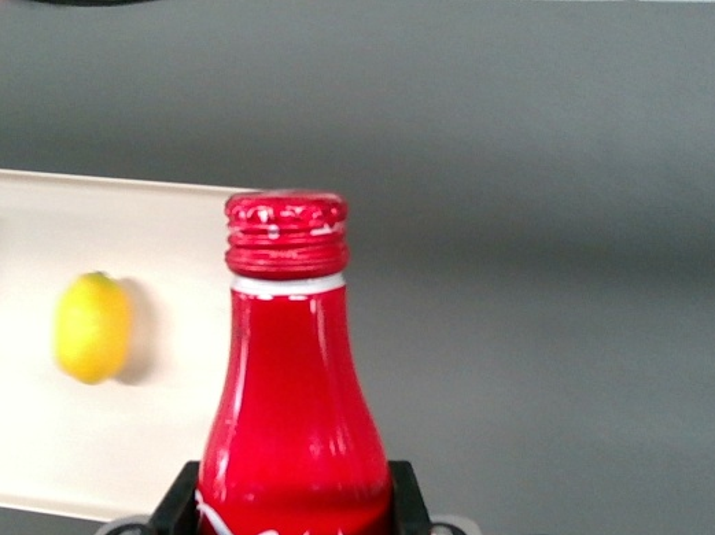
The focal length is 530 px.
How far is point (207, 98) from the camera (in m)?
0.406
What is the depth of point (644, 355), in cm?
38.1
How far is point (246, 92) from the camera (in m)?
0.404
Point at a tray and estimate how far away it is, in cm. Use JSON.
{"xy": [11, 434], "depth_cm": 42.2}
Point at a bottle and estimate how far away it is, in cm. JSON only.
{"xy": [295, 482], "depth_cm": 11.4}
